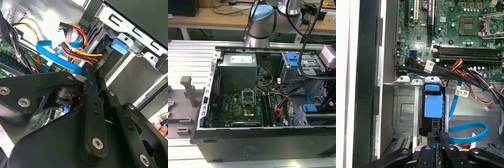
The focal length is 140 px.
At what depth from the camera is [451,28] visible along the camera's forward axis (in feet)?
1.00

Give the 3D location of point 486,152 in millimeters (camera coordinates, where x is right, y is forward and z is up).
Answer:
(51, 103, -53)

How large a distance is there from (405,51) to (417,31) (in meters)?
0.05

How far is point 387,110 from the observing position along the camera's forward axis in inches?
10.22

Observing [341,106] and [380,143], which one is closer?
[380,143]

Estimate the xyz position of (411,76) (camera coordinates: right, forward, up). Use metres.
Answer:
(-0.018, 0.305, 0.017)

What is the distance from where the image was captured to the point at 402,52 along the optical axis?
0.31m

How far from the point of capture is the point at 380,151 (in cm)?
15.6

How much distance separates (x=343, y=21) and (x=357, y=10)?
0.04 metres

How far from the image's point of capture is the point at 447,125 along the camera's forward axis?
170 millimetres

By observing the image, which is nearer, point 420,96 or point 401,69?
point 420,96

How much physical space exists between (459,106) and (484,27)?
0.18 meters

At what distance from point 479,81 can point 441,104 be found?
0.392ft

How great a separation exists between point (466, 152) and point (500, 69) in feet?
0.81

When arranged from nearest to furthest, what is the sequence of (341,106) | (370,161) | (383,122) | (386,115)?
(370,161)
(383,122)
(386,115)
(341,106)

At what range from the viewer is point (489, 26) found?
299mm

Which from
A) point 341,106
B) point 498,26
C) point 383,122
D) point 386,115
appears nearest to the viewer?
point 383,122

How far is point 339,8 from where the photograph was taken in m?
0.34

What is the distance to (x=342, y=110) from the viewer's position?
33.0 cm

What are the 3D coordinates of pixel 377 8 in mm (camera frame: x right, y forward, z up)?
(-46, 154, 82)

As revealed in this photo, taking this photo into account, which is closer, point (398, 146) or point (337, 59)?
point (398, 146)

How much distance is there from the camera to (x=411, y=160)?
0.343ft
